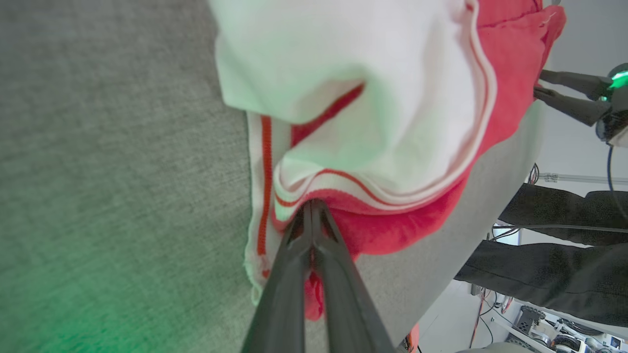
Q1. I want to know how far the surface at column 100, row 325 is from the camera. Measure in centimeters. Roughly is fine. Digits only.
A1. 6

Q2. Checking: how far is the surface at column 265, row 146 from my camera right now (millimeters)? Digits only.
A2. 86

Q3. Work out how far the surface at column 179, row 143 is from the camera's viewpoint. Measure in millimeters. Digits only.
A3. 70

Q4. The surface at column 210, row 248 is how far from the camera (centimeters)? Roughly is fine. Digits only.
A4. 8

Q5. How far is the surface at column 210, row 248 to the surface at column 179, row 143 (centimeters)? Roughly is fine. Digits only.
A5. 4

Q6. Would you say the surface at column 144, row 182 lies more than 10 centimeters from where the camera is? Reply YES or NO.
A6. NO.

